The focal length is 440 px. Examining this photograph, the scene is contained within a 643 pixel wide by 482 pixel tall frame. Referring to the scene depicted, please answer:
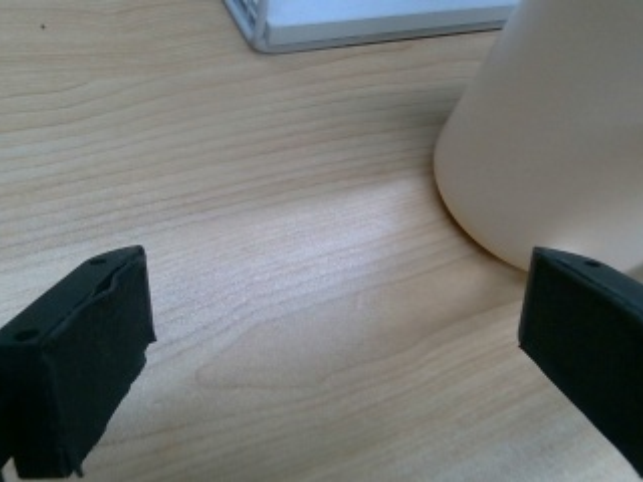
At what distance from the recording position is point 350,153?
178mm

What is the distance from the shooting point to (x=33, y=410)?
6.0 cm

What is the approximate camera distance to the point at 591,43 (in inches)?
4.28

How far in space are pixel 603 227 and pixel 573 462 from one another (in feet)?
0.221

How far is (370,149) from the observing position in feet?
0.596

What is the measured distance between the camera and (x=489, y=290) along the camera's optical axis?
0.155 meters

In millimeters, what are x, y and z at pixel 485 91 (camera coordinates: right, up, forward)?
(52, 48, 143)

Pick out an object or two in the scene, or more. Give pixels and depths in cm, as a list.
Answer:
- mug [599, 121]: 11.4 cm

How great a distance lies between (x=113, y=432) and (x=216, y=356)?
0.032 meters

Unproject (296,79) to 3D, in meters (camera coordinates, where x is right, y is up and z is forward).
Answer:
(-0.012, 0.073, 0.197)

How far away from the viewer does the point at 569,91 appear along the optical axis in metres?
0.117

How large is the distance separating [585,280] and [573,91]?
0.060 meters

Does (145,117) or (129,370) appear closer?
(129,370)

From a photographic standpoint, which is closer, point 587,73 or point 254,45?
point 587,73

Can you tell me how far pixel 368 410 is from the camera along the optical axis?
124 millimetres

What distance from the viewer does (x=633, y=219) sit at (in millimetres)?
123

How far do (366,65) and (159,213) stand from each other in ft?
0.419

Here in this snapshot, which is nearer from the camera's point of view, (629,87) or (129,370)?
(129,370)
